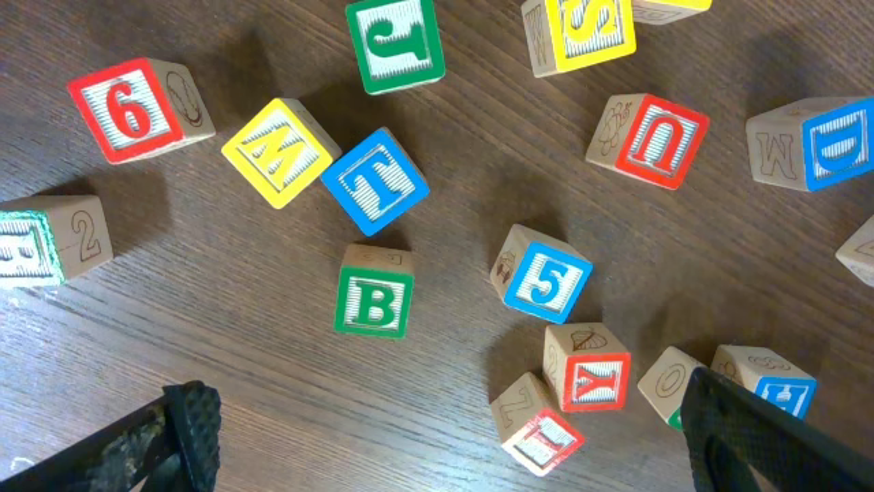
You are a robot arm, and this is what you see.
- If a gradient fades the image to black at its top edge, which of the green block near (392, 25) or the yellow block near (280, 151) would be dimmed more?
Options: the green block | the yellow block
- the green block
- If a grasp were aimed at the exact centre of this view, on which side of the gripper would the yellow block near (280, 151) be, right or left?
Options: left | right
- left
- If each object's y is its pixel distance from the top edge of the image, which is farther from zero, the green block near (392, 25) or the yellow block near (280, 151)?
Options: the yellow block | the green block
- the yellow block
